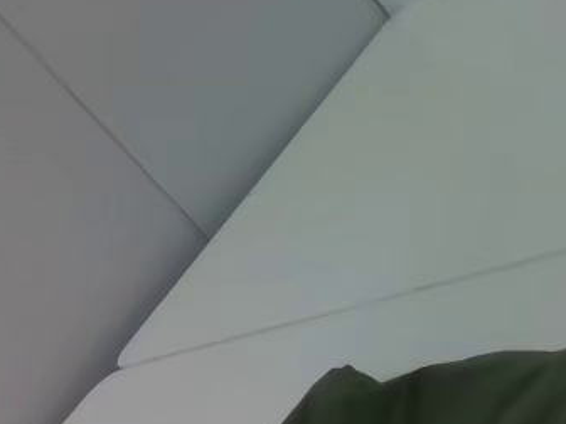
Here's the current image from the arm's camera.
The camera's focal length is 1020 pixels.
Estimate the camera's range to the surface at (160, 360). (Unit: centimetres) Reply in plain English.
The surface at (160, 360) is at a depth of 84.2 centimetres.
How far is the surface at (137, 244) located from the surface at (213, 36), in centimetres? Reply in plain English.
The direct distance between the surface at (137, 244) and the surface at (213, 36) works out to 24.7 centimetres.
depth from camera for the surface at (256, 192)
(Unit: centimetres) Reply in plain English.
Relative to the camera, the surface at (256, 192) sits at a depth of 104.2 centimetres.
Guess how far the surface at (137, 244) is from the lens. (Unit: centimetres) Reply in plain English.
The distance between the lens and the surface at (137, 244) is 99.8 centimetres.
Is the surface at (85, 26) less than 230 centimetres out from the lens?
yep
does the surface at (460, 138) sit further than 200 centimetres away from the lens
nope
